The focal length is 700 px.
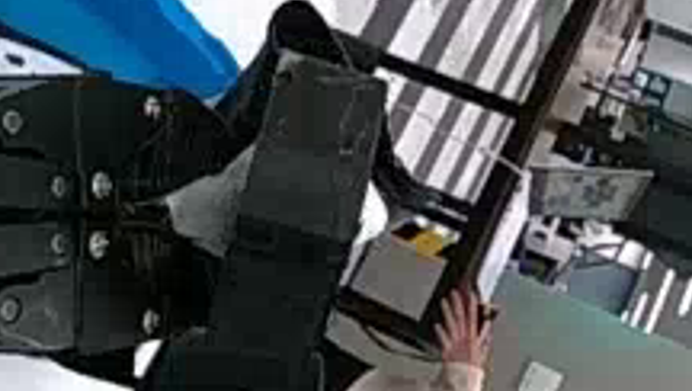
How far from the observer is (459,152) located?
487.4 centimetres

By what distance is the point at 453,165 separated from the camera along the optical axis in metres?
4.92

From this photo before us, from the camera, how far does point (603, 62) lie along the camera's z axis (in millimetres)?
1568

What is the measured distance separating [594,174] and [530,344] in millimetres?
1186

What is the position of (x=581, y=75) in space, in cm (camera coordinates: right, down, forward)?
(52.8, -27.1, 150.4)

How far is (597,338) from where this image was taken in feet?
7.50

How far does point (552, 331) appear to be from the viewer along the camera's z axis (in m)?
2.34

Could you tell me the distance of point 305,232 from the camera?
146 mm

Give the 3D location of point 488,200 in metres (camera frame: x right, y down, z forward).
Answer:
(0.274, 0.009, 1.304)

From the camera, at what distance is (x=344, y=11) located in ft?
8.49

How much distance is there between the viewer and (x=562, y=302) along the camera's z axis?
2.38 meters

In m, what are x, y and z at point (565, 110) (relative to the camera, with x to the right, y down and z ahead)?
(0.495, -0.193, 1.517)

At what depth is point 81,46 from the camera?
50.5cm
